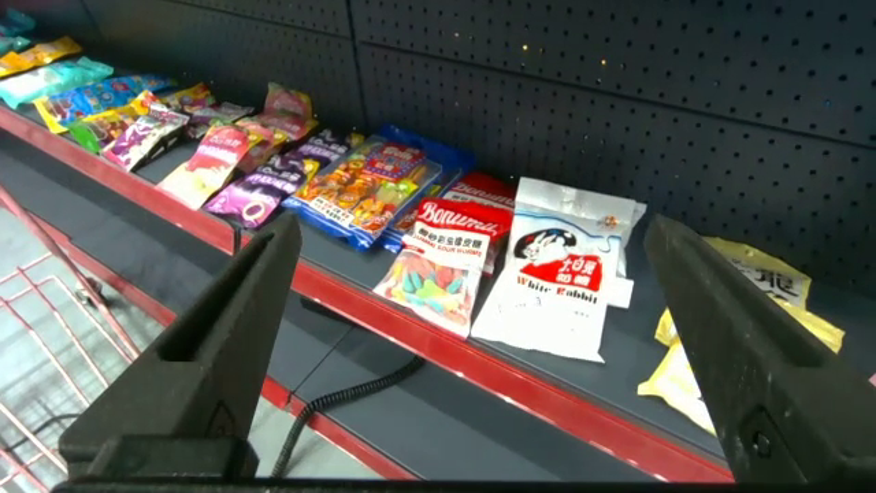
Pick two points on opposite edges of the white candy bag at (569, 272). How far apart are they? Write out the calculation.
Physical size ≈ 13.5 cm
Edge pixels: (506, 257), (630, 287)
Size in the image = sqrt((630 - 506)^2 + (287 - 257)^2) = 128 px
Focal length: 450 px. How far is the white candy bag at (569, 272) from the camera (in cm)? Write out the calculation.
Distance from the camera = focal length * physical size / size in the image = 450 * 13.5 / 128 = 47.5 cm
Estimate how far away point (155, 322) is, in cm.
110.6
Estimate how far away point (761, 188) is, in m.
0.51
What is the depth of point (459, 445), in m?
0.79
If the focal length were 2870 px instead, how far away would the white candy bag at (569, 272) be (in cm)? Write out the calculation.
Distance from the camera = focal length * physical size / size in the image = 2870 * 13.5 / 128 = 302.7 cm
